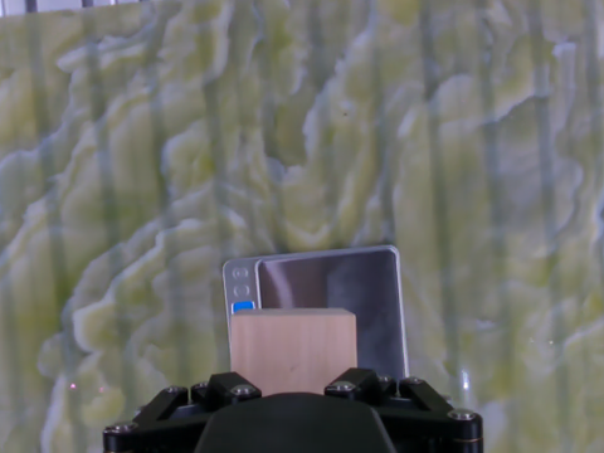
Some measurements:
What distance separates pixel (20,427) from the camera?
41.3 centimetres
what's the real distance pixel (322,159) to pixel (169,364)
18.9 centimetres
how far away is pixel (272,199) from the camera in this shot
41.6 centimetres
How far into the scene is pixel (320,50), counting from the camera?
41.3 centimetres
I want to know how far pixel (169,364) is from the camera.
41.7 centimetres
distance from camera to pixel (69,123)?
40.8 centimetres
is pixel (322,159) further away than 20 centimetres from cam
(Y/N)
Y
